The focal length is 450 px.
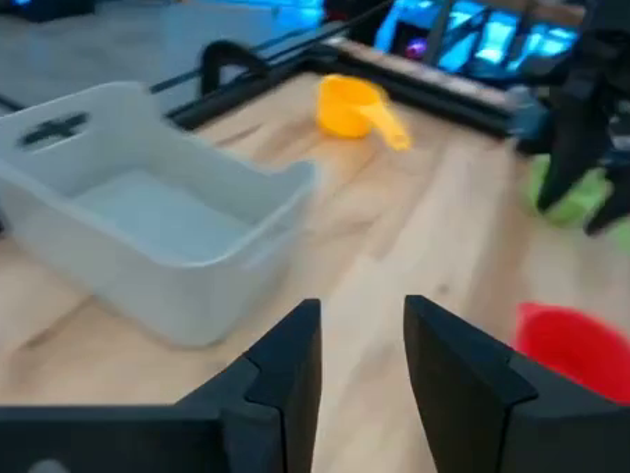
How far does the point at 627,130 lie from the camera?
29.4 cm

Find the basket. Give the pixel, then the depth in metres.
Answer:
(135, 213), 0.365 metres

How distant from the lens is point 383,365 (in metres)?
0.295

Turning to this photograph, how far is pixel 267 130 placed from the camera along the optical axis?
512 mm

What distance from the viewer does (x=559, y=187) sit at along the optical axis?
303 mm

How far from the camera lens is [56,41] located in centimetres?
273.8

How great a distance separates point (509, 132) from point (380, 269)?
339 mm

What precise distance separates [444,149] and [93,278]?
0.421 m

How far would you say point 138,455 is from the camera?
3.6 centimetres

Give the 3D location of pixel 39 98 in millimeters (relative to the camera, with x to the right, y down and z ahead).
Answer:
(-1335, -671, 2182)

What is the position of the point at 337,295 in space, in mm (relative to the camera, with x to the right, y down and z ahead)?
(17, 44, 336)

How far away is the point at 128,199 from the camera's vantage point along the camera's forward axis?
1.230 ft

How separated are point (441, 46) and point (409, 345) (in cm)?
203.5

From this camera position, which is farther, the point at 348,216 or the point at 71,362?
the point at 348,216

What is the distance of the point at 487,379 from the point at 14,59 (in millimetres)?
3072

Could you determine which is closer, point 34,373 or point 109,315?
point 34,373

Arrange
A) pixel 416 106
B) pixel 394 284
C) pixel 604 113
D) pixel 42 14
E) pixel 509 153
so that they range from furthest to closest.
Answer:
pixel 42 14, pixel 416 106, pixel 509 153, pixel 394 284, pixel 604 113

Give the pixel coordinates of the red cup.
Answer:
(580, 352)

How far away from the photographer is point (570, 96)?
0.295 metres
